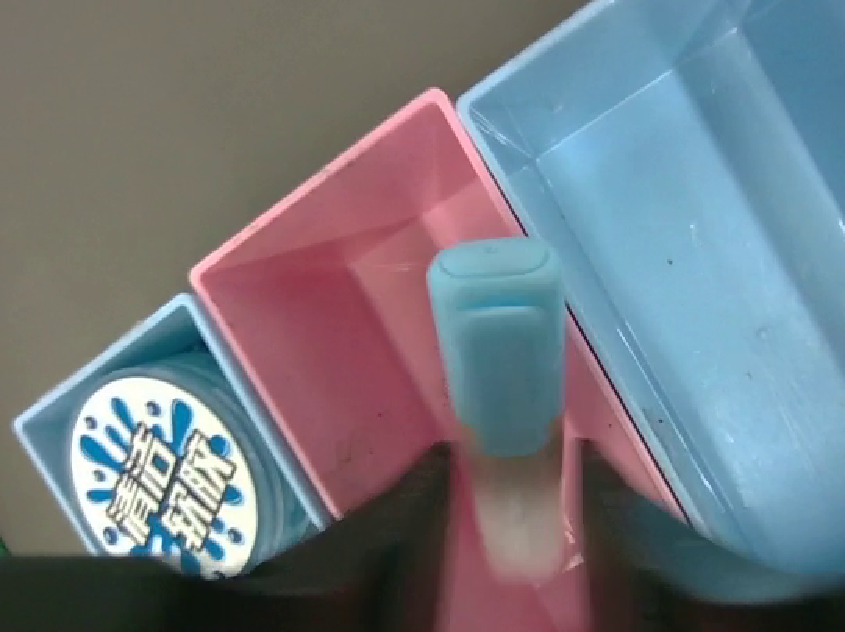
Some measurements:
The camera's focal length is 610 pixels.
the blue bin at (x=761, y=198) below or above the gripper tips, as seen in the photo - Above.
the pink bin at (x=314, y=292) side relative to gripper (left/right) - Left.
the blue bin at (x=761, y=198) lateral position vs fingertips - Right: 2.7 inches.
